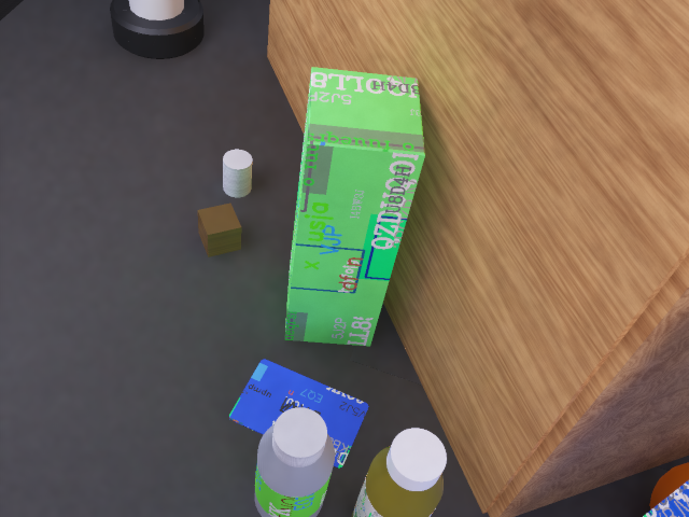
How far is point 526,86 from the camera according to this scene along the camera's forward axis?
0.341m

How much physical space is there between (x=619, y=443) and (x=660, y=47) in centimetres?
25.3

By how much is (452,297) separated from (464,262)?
0.110ft

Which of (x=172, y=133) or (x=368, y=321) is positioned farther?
(x=172, y=133)

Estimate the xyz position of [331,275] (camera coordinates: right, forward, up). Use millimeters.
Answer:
(-9, 482, -11)

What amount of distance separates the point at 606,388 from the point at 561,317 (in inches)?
1.54

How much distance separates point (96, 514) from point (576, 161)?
0.351 meters

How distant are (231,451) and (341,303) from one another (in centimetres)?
12.5

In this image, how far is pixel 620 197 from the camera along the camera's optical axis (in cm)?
29.6

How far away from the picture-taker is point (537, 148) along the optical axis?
1.124 ft

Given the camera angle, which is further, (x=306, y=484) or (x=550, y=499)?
(x=550, y=499)

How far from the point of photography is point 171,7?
718 mm

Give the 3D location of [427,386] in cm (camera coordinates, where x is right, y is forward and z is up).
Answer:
(6.1, 52.6, -9.3)

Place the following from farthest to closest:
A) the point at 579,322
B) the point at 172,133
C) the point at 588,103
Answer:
the point at 172,133 → the point at 579,322 → the point at 588,103

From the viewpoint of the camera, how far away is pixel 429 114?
441 millimetres

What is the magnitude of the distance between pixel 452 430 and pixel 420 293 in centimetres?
9.7

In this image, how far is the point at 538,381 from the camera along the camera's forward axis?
0.382m

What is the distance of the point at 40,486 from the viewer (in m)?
0.454

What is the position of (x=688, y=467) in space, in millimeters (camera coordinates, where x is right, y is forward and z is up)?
(222, 465, -135)

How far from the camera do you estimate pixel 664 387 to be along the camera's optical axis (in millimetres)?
368

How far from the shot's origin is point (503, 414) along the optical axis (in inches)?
16.76

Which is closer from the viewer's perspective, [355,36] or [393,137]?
[393,137]

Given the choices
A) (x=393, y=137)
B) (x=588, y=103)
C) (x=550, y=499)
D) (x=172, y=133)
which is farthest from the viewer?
(x=172, y=133)
